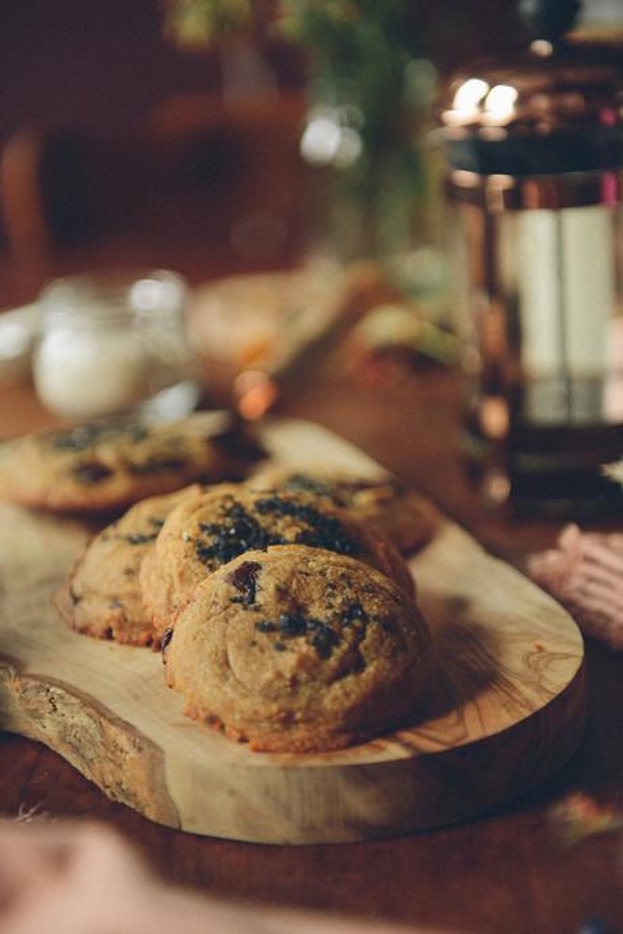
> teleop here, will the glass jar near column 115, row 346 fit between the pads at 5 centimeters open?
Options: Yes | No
No
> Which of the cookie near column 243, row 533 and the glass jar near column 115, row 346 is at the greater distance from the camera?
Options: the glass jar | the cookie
the glass jar
